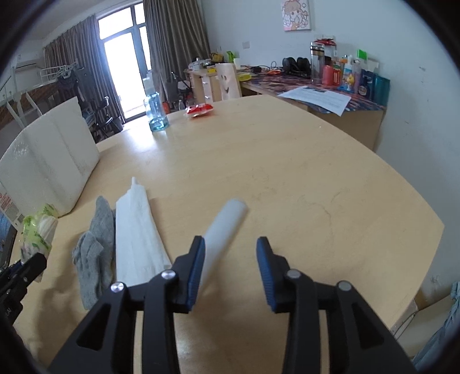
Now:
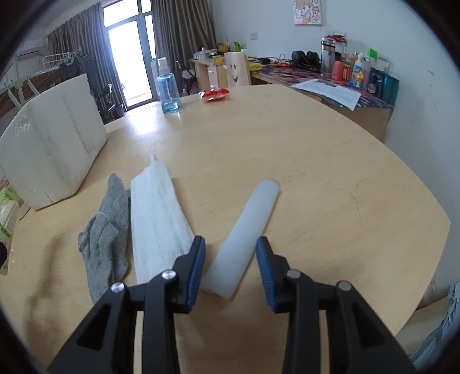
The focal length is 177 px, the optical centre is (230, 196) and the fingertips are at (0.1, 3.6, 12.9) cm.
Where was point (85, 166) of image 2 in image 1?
[79, 186]
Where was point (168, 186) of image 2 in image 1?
[144, 209]
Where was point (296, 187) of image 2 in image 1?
[265, 205]
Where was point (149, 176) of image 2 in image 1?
[129, 199]
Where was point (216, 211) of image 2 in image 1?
[187, 230]
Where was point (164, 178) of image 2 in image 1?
[141, 201]
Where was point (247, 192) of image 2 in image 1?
[216, 212]
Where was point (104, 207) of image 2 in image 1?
[93, 226]
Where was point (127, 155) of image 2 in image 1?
[116, 175]
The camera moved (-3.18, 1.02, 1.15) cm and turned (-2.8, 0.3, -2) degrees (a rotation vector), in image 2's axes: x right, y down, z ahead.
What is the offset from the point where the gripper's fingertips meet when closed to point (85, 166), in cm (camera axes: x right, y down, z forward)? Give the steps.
Match in image 1: (79, 186)
Lens distortion: too large to triangulate
Depth ≈ 21.3 cm
Right of the camera ≈ -23.5 cm
Down from the camera ≈ -4.8 cm
From the fingertips = (right, down, depth) - fingertips = (-23.5, -4.8, 21.3) - (0.1, 3.6, 12.9) = (-23.6, -8.4, 8.4) cm
Between the fingers? no
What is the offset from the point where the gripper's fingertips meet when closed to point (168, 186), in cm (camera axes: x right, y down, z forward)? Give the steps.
Match in image 1: (144, 209)
Lens distortion: too large to triangulate
Depth ≈ 15.1 cm
Right of the camera ≈ -5.5 cm
Down from the camera ≈ -0.9 cm
From the fingertips = (right, down, depth) - fingertips = (-5.5, -0.9, 15.1) - (0.1, 3.6, 12.9) = (-5.6, -4.5, 2.2) cm
Between the fingers? no
